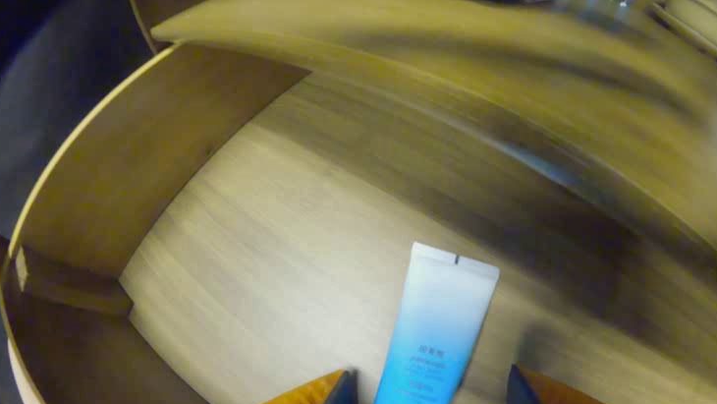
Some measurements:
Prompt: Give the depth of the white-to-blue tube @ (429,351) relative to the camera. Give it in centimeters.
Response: The white-to-blue tube @ (429,351) sits about 11.6 cm away.

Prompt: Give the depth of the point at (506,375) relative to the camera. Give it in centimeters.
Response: The point at (506,375) sits about 11.8 cm away.

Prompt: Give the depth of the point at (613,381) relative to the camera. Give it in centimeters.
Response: The point at (613,381) sits about 10.1 cm away.

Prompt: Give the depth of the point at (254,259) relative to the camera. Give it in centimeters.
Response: The point at (254,259) sits about 16.4 cm away.

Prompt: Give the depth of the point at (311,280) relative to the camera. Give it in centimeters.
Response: The point at (311,280) sits about 15.4 cm away.

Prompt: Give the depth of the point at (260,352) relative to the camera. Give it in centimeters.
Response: The point at (260,352) sits about 13.9 cm away.

